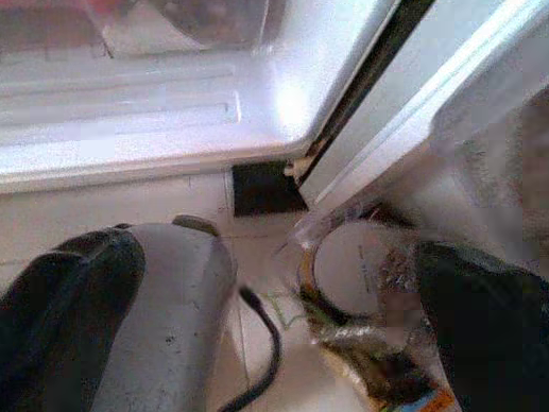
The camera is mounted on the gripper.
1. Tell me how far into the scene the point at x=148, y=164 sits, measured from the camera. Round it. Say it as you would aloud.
fifteen inches
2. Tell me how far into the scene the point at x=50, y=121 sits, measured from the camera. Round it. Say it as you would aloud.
fifteen inches
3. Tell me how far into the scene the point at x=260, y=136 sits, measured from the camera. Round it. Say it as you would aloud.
fifteen inches
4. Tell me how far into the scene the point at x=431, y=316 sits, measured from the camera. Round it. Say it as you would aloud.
four inches
